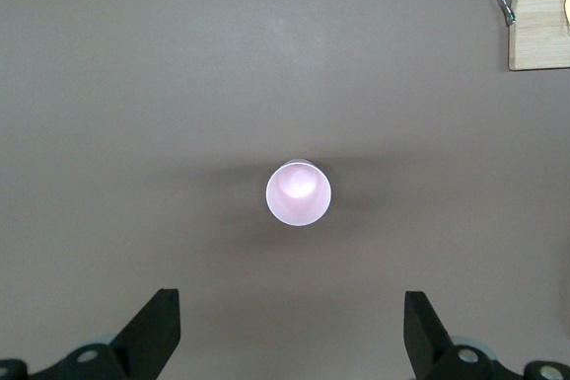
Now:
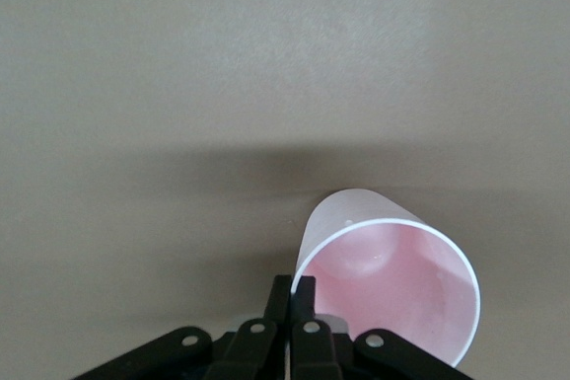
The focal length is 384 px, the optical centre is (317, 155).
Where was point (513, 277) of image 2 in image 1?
[372, 191]
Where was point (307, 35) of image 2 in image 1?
[272, 86]
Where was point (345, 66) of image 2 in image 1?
[290, 99]
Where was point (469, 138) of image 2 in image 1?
[347, 128]
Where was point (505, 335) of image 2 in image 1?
[371, 218]
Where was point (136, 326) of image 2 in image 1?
[201, 219]
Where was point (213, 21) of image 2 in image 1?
[232, 82]
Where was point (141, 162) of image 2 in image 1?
[202, 144]
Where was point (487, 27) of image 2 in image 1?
[351, 79]
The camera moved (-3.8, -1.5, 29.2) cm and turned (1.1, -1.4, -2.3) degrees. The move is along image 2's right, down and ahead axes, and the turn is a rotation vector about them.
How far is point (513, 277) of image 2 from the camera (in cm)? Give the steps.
Same point in image 1: (372, 191)
Lens distortion: small
With the camera's turn undone = (372, 191) rotated by (-1.1, 1.4, 2.3) degrees = (380, 201)
Parallax in x = 380 - 513 = -133 px
Pixels from centre = 380 - 317 = 63 px
Depth = (focal length * move right - pixels from centre * move ahead) / parallax = (384 * (-3.8) - 63 * 29.2) / (-133) = (-1459.2 - 1839.6) / (-133) = -3298.8 / (-133) = 24.8 cm
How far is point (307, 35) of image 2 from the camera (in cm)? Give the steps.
Same point in image 1: (272, 86)
Lens distortion: small
With the camera's turn undone = (272, 86) rotated by (-1.1, 1.4, 2.3) degrees = (284, 92)
Parallax in y = 92 - 35 = 57 px
Pixels from centre = 92 - 155 = -63 px
Depth = (focal length * move down - pixels from centre * move ahead) / parallax = (384 * (-1.5) - (-63) * 29.2) / 57 = (-576 - (-1839.6)) / 57 = 1263.6 / 57 = 22.2 cm
